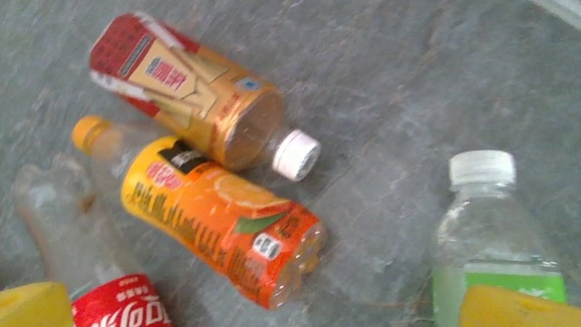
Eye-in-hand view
If you slide a card upward over the picture from the bottom, which of the green-label bottle at (491, 268) or the white cap at (296, 155) disappears later? the white cap
Reading the objects left to right like words in a sentence, does the red label at (114, 323) come before or after the green-label bottle at (491, 268)? before
Suppose the orange-label bottle at (221, 218) and the red label at (114, 323) switched positions. On which side of the orange-label bottle at (221, 218) would the red label at (114, 323) then be, right or left? right
If someone looks at a mirrored copy of this photo, which side, left or right, should they search for the green-label bottle at (491, 268)? left
